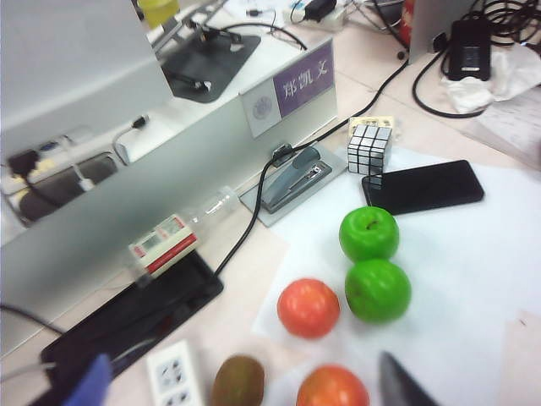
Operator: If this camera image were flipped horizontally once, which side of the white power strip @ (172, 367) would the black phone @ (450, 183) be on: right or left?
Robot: left
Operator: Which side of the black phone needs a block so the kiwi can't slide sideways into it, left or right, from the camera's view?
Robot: left
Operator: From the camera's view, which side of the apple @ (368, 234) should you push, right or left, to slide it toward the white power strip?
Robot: right
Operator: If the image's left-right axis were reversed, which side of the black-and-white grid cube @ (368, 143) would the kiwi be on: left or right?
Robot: right
